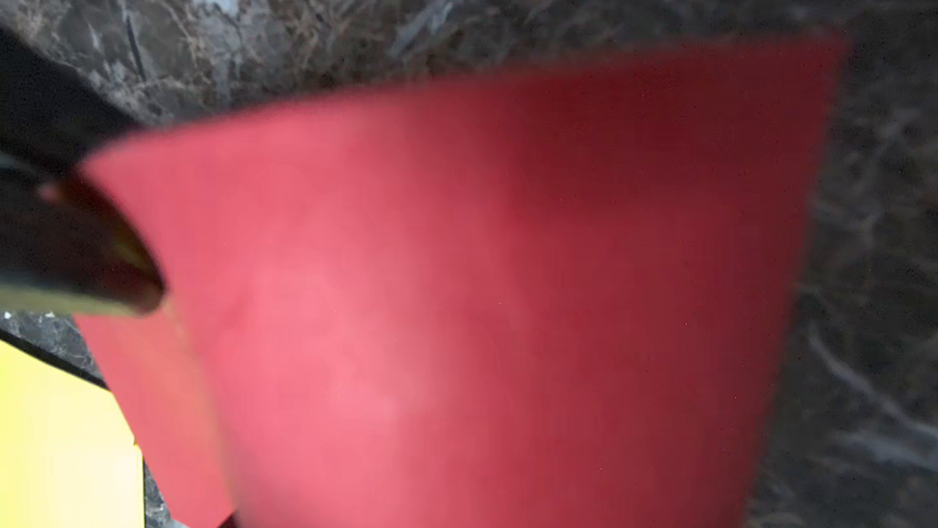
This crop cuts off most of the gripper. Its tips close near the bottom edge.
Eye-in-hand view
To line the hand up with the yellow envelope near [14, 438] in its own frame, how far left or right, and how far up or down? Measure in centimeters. The gripper should go 17.5 cm to the left and 5.6 cm down.
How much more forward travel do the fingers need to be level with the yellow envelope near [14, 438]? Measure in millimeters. About 75 mm.
